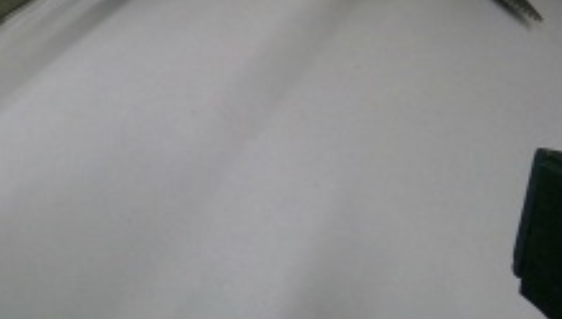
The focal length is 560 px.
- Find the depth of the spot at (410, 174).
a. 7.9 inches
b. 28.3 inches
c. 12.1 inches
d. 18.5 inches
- a
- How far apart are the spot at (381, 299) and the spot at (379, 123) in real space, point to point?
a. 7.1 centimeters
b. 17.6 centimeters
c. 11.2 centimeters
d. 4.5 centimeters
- a
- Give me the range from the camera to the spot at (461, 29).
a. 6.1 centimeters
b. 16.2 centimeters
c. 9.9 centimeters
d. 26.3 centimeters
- d
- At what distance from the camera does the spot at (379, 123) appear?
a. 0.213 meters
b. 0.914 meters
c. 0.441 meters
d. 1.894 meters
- a
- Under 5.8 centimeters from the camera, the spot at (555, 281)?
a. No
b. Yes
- a
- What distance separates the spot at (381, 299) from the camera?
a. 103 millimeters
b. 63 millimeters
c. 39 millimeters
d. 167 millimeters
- d
